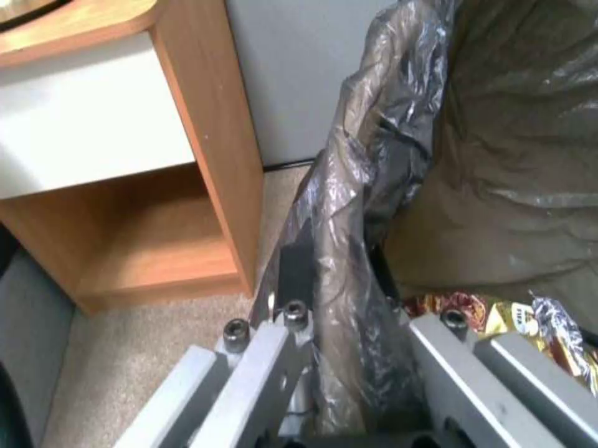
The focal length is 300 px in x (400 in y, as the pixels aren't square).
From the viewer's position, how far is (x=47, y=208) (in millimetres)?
613

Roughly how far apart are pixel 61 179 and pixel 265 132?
440mm

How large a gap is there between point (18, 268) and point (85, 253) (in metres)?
0.132

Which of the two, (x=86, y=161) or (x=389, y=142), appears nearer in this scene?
(x=389, y=142)

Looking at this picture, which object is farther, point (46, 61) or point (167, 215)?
point (167, 215)

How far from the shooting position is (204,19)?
0.506 metres

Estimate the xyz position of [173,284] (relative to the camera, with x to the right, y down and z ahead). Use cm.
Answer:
(-27.2, 9.3, 66.3)

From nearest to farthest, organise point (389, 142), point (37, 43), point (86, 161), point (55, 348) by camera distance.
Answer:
point (389, 142) → point (37, 43) → point (86, 161) → point (55, 348)

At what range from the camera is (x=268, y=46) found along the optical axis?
0.650 m

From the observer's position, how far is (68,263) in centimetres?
66.1

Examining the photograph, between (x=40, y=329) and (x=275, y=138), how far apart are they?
0.600 m

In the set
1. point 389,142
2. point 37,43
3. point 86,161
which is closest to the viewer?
point 389,142

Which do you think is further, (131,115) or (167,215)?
(167,215)

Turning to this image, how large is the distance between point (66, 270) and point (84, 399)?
21.0cm

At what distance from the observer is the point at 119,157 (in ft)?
1.565

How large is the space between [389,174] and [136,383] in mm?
664

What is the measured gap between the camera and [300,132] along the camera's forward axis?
788 mm

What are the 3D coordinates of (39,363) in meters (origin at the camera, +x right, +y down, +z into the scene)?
(-0.510, 0.202, 0.595)

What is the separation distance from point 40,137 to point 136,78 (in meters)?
0.181

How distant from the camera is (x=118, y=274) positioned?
0.685m

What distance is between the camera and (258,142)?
0.810 m

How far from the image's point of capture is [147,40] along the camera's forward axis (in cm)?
37.8

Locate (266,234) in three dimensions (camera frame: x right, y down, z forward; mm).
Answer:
(-79, 13, 758)
